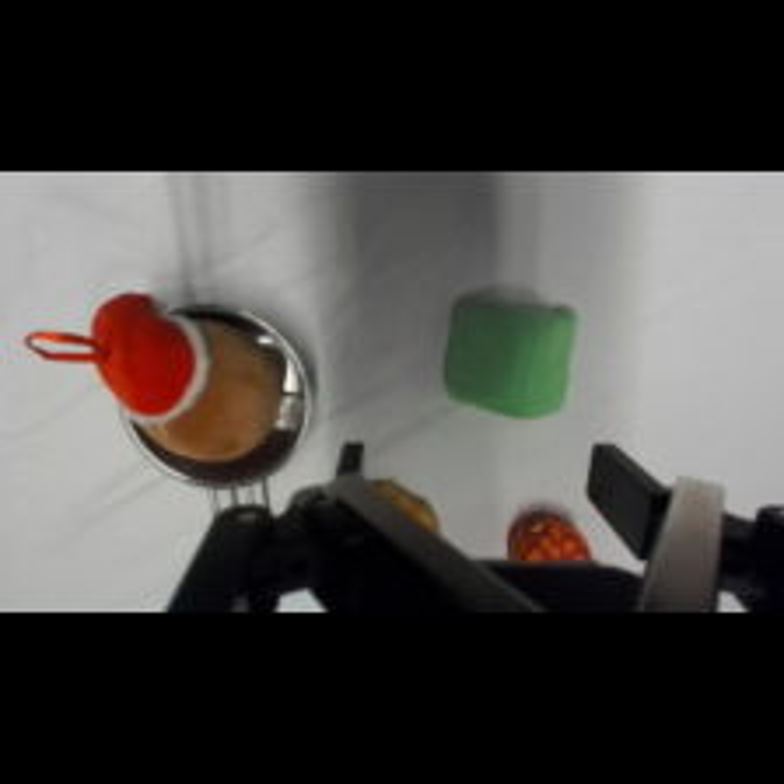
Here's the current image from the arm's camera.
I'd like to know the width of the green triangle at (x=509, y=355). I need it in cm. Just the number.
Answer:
9.3
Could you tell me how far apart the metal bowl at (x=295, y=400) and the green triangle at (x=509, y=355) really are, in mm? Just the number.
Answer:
162
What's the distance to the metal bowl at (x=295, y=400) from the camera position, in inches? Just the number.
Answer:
12.8
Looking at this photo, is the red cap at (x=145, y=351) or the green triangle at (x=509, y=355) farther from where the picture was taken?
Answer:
green triangle
